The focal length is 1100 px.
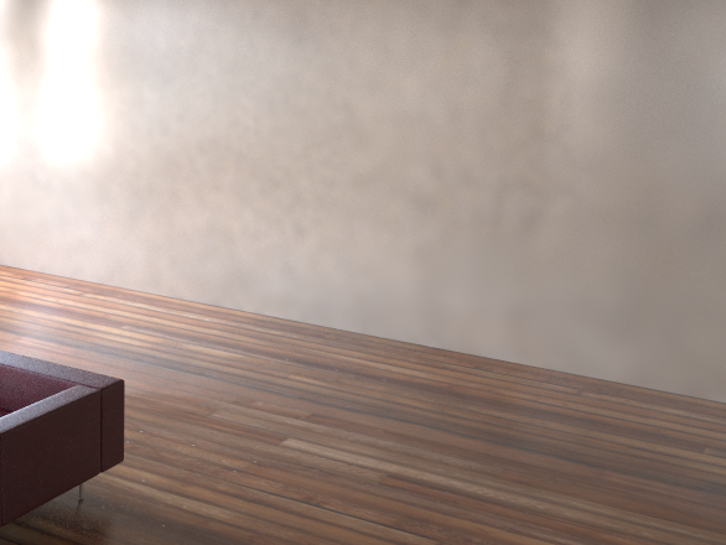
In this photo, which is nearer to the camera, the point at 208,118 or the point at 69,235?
the point at 208,118

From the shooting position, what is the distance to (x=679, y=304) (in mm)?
7546

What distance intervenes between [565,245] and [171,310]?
324 cm

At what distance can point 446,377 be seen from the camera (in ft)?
25.3

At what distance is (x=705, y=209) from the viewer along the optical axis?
7.35 m

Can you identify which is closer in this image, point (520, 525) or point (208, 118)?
point (520, 525)

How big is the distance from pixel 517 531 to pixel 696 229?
2.84 metres

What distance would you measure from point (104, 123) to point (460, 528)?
5.33m

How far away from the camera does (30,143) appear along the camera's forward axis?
972 centimetres

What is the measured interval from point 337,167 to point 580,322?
214cm

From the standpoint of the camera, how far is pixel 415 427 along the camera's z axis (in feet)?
22.2

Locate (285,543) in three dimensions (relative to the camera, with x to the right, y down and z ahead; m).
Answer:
(-0.37, 1.27, 5.22)

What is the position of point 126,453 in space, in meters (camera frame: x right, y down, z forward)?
(-1.32, 1.01, 6.09)

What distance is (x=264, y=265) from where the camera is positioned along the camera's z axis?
350 inches

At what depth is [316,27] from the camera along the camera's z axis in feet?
27.2

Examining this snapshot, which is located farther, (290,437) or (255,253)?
(255,253)

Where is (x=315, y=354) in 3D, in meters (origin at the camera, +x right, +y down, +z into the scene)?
(-0.35, 0.60, 8.03)

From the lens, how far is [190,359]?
7.75 meters

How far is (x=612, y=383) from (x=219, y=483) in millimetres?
3199

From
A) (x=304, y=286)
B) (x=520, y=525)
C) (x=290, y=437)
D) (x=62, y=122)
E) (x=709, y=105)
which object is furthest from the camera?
(x=62, y=122)

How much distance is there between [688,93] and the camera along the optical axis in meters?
7.25

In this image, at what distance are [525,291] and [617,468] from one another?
6.30ft

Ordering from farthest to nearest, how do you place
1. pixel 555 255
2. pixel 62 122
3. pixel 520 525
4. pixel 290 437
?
1. pixel 62 122
2. pixel 555 255
3. pixel 290 437
4. pixel 520 525
